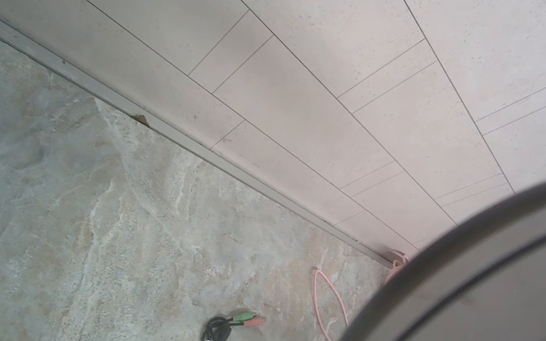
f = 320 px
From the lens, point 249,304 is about 44.4 cm away.
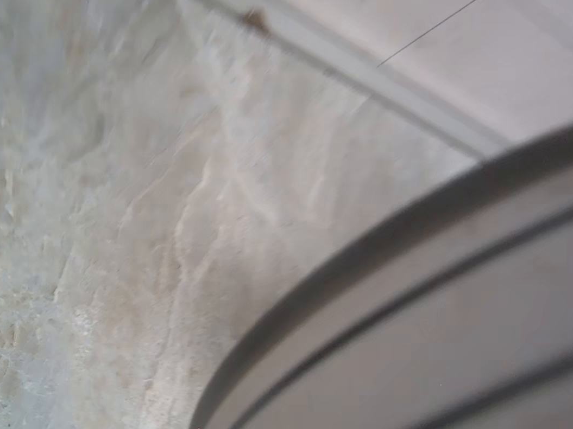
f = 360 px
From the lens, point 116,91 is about 20.4 cm away.
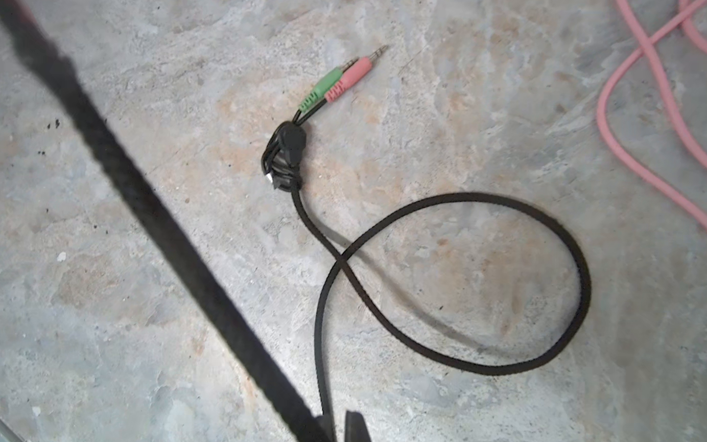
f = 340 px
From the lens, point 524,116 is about 20.3 cm away.
